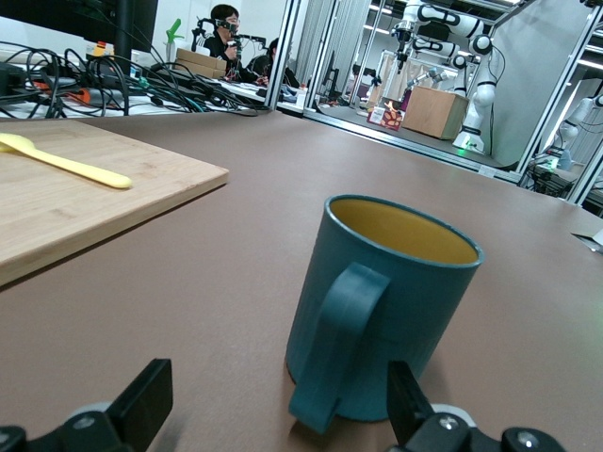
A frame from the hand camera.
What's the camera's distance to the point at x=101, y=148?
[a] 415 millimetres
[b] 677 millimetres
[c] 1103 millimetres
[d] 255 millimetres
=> [a] 415 millimetres
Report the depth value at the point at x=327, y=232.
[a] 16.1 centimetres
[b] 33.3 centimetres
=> [a] 16.1 centimetres
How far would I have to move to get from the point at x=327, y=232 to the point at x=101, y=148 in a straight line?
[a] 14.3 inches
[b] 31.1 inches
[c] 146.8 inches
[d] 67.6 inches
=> [a] 14.3 inches
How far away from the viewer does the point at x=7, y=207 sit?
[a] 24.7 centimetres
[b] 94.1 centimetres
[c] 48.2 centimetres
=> [a] 24.7 centimetres
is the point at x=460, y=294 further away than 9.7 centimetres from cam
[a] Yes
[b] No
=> [a] Yes
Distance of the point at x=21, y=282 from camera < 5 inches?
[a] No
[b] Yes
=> [a] No
